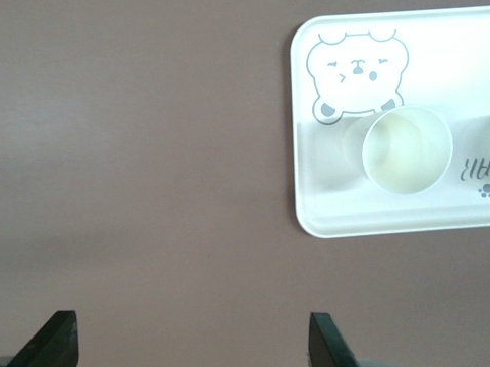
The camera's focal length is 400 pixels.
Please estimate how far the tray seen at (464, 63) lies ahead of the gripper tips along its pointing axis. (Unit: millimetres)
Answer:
245 millimetres
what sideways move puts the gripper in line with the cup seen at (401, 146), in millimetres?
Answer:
200 millimetres right
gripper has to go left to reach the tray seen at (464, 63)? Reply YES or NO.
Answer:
NO
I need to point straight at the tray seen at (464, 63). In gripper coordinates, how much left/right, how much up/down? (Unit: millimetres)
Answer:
258 millimetres right, 163 millimetres up
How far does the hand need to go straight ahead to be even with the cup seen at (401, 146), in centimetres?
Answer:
25.2 centimetres
